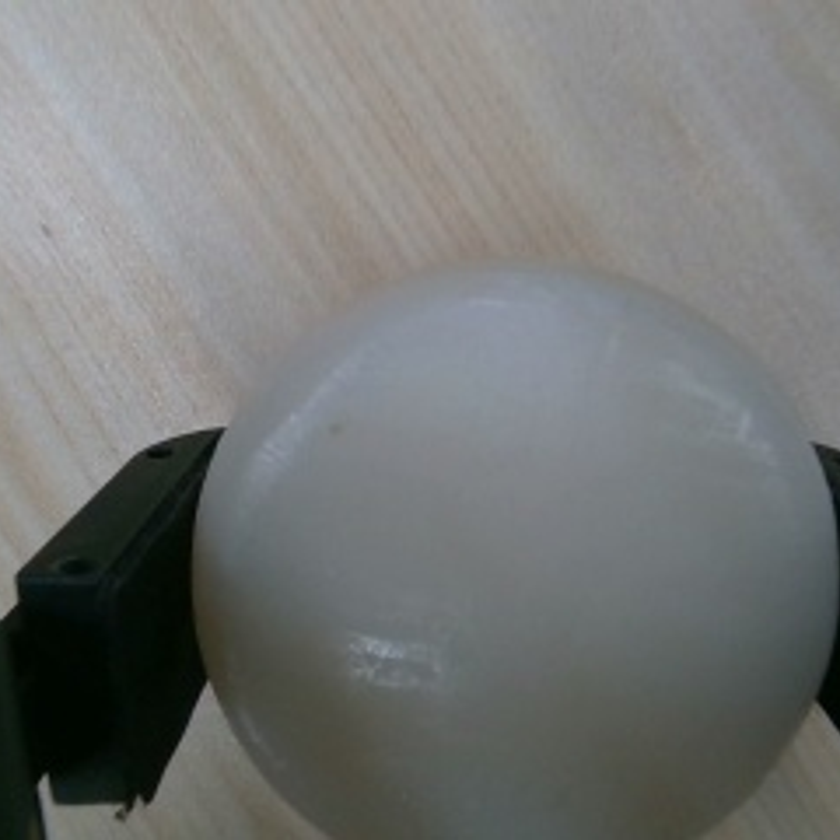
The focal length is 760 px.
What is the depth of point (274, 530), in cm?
7.3
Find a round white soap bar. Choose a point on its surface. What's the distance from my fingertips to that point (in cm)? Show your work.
Where the fingertips would meet: pixel (475, 463), depth ≈ 11.2 cm
Round white soap bar: pixel (516, 561), depth ≈ 7.1 cm
Forward = object depth - fingertip depth = 7.1 - 11.2 = -4.1 cm
Right of the fingertips ≈ 0.1 cm
Down from the fingertips ≈ 0.7 cm
Straight-line distance = √(forward² + right² + down²) = √((-4.1)² + 0.1² + 0.7²) = 4.2 cm
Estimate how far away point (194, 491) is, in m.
0.083
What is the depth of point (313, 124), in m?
0.113
